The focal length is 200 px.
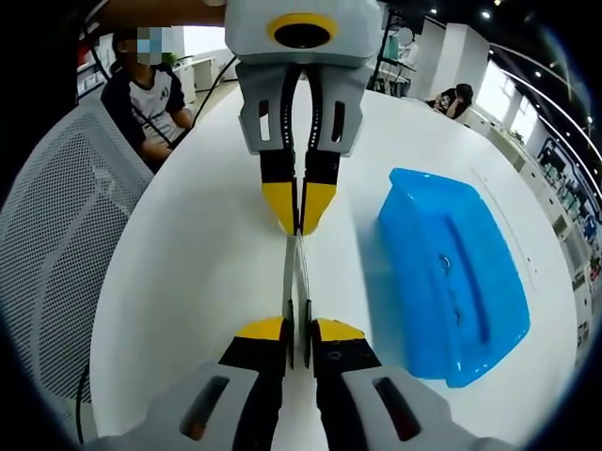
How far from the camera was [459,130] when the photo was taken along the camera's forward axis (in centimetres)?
50.2

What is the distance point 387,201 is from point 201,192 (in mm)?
183

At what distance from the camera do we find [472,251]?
154 mm

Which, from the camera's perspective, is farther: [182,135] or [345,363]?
[182,135]

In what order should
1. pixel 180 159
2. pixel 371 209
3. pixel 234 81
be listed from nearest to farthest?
pixel 371 209, pixel 180 159, pixel 234 81

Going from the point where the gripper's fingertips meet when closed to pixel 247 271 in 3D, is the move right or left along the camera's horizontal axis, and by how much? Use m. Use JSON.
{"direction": "left", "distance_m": 0.045}

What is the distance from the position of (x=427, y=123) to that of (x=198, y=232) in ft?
1.989

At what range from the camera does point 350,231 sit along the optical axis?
6.82 inches

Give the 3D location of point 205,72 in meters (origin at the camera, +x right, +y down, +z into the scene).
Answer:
(-1.912, -3.076, 2.630)

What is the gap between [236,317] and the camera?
12.1cm

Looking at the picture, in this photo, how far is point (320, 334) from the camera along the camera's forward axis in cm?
8.5

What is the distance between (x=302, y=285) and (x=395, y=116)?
47.4 cm

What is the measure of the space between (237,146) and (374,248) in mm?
217

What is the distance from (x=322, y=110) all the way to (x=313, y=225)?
0.082m

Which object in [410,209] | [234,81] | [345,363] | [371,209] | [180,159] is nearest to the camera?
[345,363]

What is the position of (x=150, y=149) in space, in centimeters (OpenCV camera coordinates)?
(-56.1, -29.4, 53.1)

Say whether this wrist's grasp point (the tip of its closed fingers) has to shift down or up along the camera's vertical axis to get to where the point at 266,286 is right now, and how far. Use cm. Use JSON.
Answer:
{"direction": "up", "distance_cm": 2.1}

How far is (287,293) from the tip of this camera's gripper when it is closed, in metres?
0.025

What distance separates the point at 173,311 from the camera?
0.115 metres

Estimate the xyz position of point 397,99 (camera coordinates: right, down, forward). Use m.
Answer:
(0.350, -0.486, 0.562)

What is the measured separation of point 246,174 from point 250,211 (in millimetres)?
58

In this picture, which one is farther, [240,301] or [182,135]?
[182,135]

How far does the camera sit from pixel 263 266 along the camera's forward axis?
0.147 m

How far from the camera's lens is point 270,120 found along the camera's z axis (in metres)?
0.111

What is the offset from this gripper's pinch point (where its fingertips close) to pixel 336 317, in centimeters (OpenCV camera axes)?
(1.9, -0.1, 0.2)

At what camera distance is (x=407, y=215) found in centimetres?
13.1

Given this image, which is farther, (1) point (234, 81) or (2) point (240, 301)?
(1) point (234, 81)
